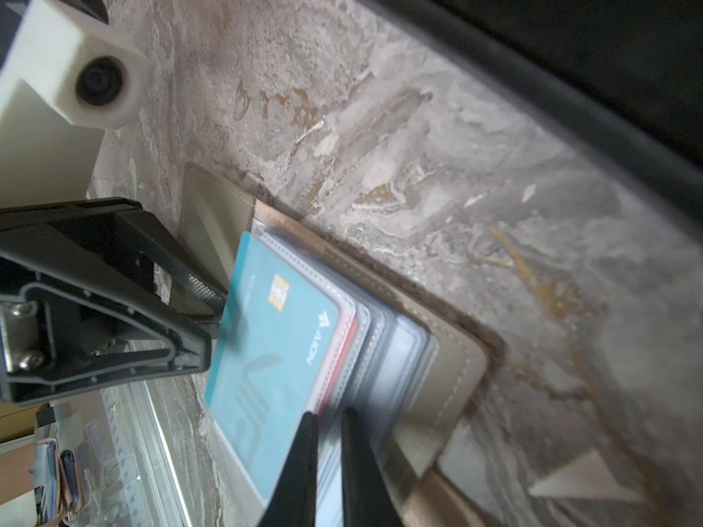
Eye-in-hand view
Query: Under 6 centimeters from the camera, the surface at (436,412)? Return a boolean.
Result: False
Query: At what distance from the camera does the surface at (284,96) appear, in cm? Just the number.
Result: 11.8
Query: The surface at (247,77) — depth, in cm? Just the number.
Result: 13.1
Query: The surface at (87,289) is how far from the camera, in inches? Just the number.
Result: 3.8
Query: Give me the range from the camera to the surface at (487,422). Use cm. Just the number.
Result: 8.1
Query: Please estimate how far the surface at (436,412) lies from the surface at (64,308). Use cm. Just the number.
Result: 14.0
